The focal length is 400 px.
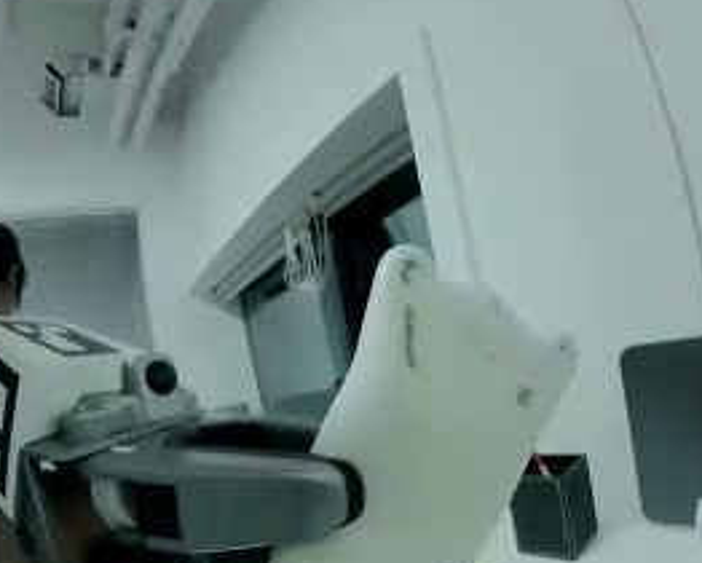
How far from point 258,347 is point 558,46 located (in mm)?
2485

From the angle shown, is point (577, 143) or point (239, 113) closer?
point (577, 143)

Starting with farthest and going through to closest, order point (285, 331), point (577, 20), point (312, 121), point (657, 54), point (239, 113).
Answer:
point (285, 331)
point (239, 113)
point (312, 121)
point (577, 20)
point (657, 54)

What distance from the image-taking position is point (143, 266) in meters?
2.72

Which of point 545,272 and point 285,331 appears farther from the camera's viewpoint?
point 285,331

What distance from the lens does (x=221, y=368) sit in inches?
110.62

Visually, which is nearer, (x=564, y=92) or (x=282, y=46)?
(x=564, y=92)

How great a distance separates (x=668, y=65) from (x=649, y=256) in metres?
0.34

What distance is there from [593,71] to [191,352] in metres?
2.71

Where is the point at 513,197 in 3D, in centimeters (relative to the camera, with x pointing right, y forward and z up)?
(32.4, 80.1, 18.5)

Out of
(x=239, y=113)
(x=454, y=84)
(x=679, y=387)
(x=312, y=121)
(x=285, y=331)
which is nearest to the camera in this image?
(x=679, y=387)

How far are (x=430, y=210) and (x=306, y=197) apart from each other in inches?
34.32

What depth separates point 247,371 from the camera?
9.479 ft

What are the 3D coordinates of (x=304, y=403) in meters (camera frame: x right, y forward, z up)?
(-0.152, 1.227, -0.363)

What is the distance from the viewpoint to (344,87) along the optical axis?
1.28m

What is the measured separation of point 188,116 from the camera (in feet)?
8.99

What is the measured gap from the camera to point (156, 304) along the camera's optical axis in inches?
106.61

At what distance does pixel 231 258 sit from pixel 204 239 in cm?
24.1

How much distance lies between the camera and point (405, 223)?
5.822 feet

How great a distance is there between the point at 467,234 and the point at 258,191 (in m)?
1.13

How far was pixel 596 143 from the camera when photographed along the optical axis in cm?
64.9

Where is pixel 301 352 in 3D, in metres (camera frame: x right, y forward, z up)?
(-0.280, 2.280, -0.384)

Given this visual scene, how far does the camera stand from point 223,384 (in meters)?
2.79
